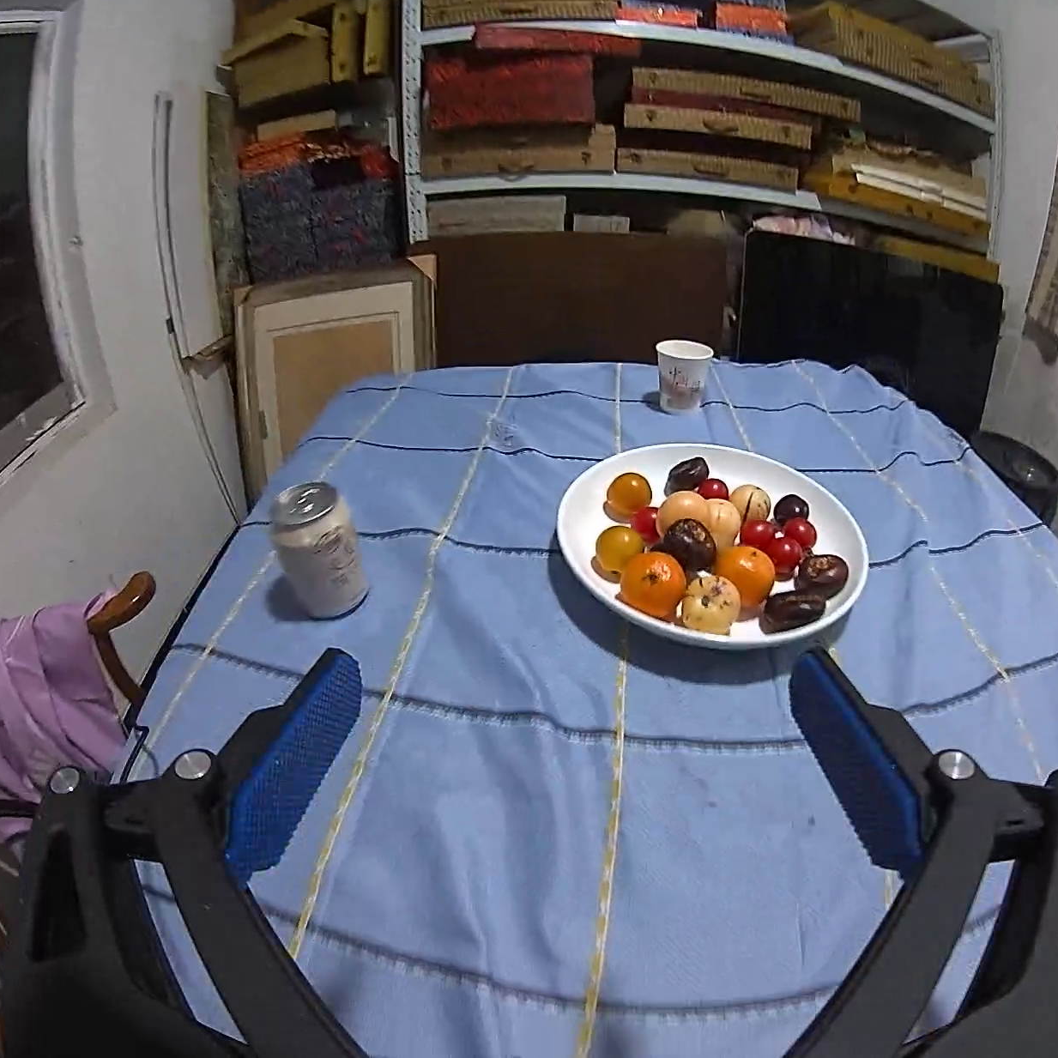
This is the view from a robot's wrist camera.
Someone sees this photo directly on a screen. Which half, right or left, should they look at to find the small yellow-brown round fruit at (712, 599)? right
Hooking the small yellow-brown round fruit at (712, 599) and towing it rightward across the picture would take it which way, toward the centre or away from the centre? away from the centre
